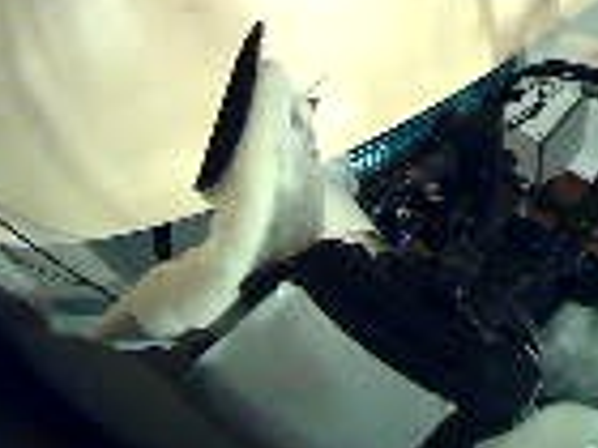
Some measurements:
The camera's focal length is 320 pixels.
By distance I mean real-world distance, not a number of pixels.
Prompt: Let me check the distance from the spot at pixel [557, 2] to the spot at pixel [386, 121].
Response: About 34.3 cm.

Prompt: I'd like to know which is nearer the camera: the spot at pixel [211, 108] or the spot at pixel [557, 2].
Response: The spot at pixel [211, 108].

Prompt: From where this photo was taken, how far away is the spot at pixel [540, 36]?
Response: About 35.4 cm.

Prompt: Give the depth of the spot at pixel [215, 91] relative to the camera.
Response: About 26.3 cm.

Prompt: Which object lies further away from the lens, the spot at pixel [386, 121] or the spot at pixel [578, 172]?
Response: The spot at pixel [578, 172].

